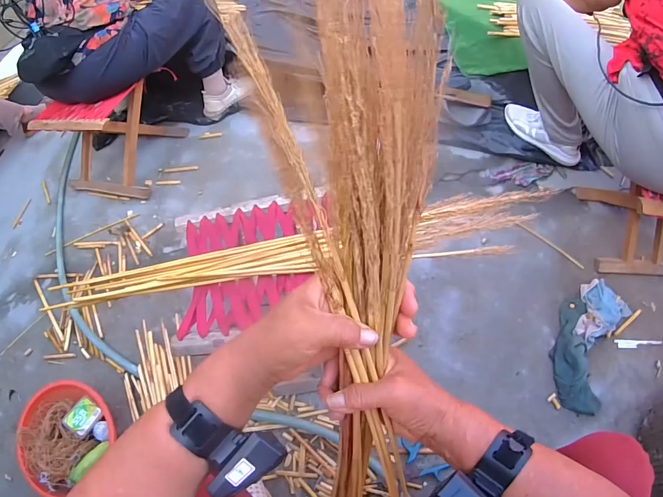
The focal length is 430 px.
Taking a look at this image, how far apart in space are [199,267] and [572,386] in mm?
781

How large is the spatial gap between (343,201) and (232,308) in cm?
38.4

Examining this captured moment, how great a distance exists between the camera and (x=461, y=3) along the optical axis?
1.205 meters

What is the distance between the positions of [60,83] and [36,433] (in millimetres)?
903

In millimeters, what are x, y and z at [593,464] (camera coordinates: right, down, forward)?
(241, 179, 286)

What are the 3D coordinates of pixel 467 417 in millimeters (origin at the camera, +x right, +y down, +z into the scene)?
(120, 139, 328)

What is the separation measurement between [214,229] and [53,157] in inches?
43.87

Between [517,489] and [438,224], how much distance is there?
1.377ft

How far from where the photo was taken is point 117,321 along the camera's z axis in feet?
3.024

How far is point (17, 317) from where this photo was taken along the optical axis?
38.23 inches

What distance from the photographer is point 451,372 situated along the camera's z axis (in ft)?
2.705

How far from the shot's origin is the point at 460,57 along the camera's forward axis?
122.0cm

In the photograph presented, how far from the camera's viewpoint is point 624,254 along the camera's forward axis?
88.7 centimetres

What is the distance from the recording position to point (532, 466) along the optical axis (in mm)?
285

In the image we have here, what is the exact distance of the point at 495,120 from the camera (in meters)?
1.181

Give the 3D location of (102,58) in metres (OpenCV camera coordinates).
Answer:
(-0.547, -0.486, 0.872)

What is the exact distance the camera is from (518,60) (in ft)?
3.672
